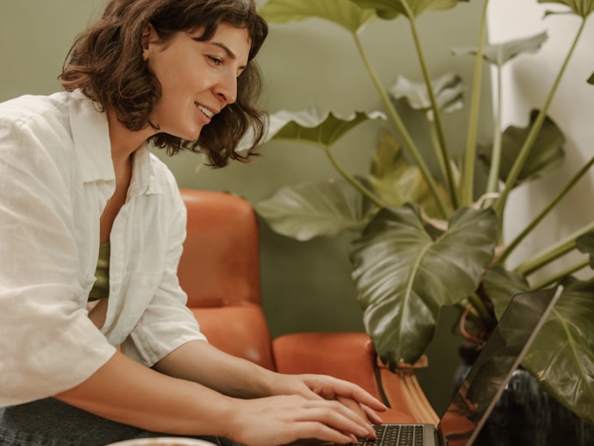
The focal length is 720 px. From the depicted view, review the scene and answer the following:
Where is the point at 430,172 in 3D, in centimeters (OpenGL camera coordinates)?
(46, 17, -253)

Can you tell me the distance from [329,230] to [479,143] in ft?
2.55

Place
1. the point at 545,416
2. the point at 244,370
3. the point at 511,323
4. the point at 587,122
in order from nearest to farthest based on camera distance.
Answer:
the point at 511,323 → the point at 244,370 → the point at 545,416 → the point at 587,122

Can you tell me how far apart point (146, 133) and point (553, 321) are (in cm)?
95

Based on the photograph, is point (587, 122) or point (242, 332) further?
point (587, 122)

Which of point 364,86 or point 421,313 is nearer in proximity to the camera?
point 421,313

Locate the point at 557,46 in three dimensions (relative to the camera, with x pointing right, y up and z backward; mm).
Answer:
(881, 599, -2477)

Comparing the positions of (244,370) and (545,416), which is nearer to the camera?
(244,370)

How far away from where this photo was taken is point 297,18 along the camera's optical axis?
2178 millimetres

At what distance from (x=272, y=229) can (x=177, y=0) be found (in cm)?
100

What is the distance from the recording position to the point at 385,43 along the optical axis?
8.22 feet

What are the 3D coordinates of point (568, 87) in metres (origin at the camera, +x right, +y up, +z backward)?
(0.90, 0.45, -2.42)

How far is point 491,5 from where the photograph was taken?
2.73 metres

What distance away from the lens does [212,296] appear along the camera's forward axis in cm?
184

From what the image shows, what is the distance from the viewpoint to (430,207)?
2.36 m

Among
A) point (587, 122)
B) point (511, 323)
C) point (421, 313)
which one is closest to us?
point (511, 323)

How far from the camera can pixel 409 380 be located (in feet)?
5.31

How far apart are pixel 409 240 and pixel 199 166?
25.6 inches

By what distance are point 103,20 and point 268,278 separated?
1.16 m

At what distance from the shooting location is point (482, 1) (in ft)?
8.88

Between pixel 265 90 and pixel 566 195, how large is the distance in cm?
104

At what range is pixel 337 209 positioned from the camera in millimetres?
2184

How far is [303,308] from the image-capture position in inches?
90.6
